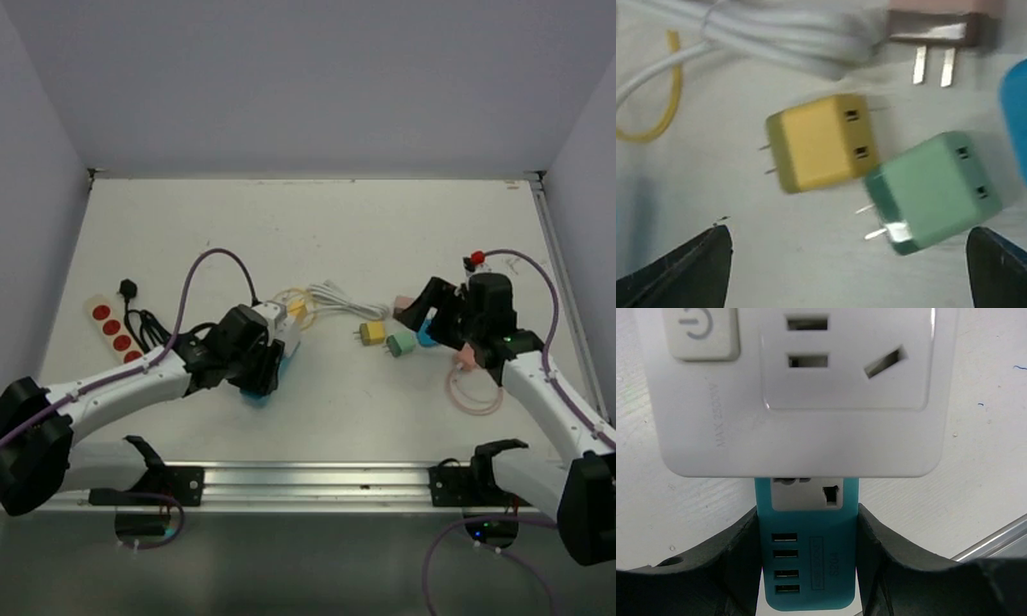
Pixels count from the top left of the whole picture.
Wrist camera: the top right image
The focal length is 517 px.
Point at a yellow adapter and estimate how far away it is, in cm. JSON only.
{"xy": [820, 143], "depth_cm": 23.8}
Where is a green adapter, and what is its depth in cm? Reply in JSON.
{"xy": [932, 193], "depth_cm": 21.0}
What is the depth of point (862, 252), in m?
0.266
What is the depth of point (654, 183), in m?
0.356
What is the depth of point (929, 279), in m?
0.247
